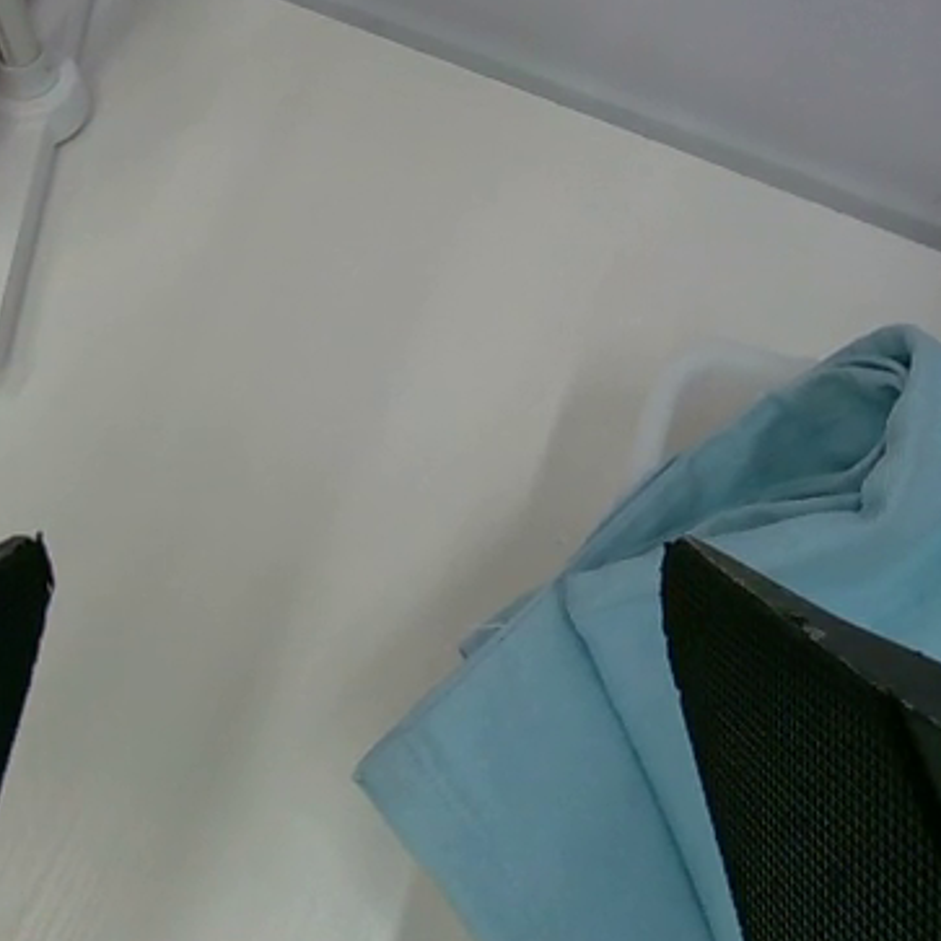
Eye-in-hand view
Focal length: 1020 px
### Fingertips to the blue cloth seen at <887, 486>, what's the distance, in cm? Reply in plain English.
The gap between the jaw tips and the blue cloth seen at <887, 486> is about 24 centimetres.

